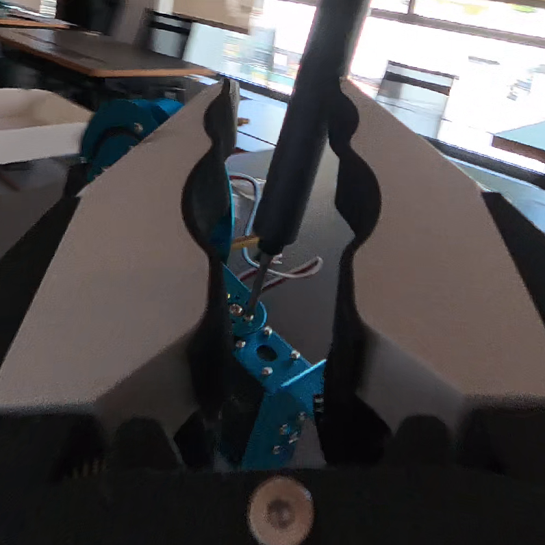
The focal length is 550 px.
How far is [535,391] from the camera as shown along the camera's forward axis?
69 millimetres

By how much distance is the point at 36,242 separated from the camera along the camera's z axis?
0.088m

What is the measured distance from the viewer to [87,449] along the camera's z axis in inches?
2.79

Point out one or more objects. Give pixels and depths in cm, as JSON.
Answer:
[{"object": "screwdriver", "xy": [334, 27], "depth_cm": 15.0}, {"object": "blue bracket assembly", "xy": [266, 368], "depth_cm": 21.7}]

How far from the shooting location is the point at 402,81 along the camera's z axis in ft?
8.825
